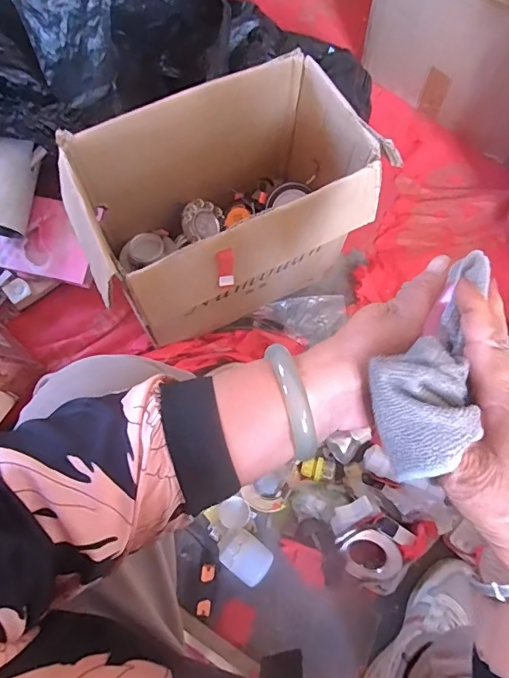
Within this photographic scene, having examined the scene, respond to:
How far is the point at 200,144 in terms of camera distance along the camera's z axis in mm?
718

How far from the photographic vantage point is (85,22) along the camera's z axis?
65.6 centimetres

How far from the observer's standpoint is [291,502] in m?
0.743

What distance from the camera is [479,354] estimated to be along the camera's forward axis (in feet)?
0.849

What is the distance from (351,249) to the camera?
35.15 inches

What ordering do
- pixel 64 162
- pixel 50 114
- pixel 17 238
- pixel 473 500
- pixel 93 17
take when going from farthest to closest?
pixel 17 238 → pixel 50 114 → pixel 93 17 → pixel 64 162 → pixel 473 500

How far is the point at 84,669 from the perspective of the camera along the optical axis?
233 mm

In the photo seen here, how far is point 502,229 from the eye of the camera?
2.911ft

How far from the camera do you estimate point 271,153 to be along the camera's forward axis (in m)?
0.798

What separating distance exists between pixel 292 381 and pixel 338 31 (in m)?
1.136

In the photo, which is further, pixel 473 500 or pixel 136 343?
pixel 136 343

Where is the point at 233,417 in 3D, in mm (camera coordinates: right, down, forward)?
(-12, 45, 268)

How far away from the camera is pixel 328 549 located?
0.729m

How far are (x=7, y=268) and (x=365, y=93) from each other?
75.6 cm

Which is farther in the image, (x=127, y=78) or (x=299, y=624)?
(x=127, y=78)

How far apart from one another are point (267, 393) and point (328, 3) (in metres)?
1.190

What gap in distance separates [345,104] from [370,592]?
0.707 metres

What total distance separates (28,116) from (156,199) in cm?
23.2

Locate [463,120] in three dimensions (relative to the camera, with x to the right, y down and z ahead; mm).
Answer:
(416, -434, 922)

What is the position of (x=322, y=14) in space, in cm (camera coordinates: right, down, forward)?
(16.0, -76.6, 109.3)

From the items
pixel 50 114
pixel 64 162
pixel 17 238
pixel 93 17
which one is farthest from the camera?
pixel 17 238

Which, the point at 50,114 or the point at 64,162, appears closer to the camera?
the point at 64,162

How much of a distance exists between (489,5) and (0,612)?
0.945m
